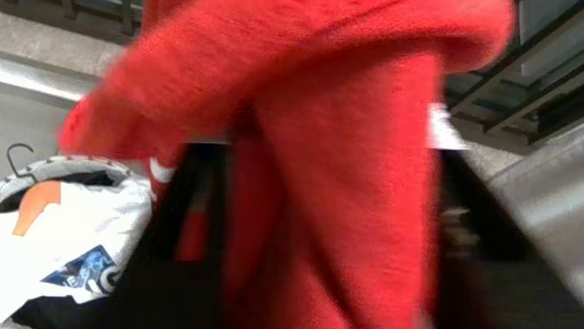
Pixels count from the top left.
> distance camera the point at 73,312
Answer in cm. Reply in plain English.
Roughly 82.9 cm.
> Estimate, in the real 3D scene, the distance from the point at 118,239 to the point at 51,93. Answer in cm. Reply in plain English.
That's roughly 51.5 cm.
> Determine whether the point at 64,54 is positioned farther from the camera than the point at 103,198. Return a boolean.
true
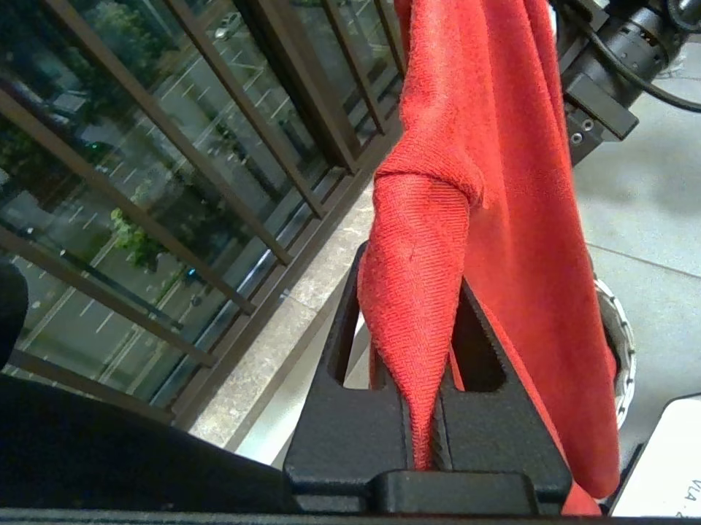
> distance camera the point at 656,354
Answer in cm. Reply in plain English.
Roughly 94.2 cm.
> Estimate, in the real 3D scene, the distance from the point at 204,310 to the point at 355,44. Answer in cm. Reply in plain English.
That's roughly 62.8 cm.
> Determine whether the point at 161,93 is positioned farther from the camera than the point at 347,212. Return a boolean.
false
